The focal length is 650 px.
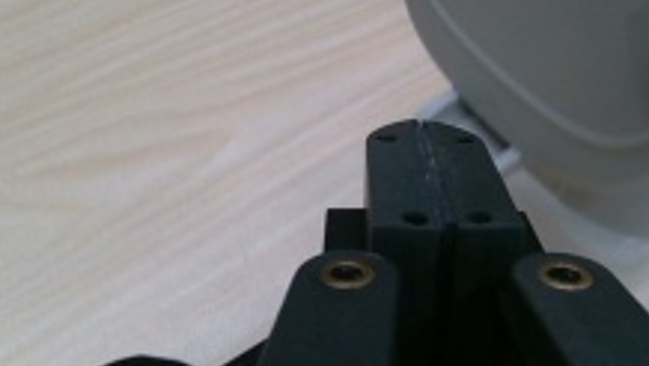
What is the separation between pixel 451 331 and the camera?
8.7cm

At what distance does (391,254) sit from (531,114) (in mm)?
43

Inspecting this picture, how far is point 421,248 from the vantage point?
86mm

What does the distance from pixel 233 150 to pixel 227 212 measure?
2.8 cm

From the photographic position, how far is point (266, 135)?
0.249m

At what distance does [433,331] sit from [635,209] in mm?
68

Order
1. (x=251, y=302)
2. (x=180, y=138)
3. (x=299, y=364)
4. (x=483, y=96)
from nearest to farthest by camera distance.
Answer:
1. (x=299, y=364)
2. (x=483, y=96)
3. (x=251, y=302)
4. (x=180, y=138)

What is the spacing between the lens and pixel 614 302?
0.233 feet

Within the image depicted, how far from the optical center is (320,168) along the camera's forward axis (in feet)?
0.785

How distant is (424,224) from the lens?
0.086 metres

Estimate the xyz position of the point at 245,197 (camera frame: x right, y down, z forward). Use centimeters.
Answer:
(-2.7, 0.5, 23.0)

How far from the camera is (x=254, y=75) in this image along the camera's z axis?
26.8 cm

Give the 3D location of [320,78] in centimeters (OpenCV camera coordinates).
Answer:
(-0.1, -4.3, 26.9)

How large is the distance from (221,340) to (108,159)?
0.083 meters

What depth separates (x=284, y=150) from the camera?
9.61 inches

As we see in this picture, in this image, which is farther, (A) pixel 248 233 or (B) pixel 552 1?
(A) pixel 248 233

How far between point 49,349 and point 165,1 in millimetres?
165

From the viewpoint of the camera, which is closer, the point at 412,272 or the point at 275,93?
the point at 412,272

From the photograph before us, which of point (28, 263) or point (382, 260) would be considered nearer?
point (382, 260)

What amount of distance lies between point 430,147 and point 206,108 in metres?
0.154

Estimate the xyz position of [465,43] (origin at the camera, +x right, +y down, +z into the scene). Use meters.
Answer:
(0.027, -0.027, 0.121)

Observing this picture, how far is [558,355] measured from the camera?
0.210 ft

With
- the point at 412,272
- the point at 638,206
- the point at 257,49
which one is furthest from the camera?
the point at 257,49
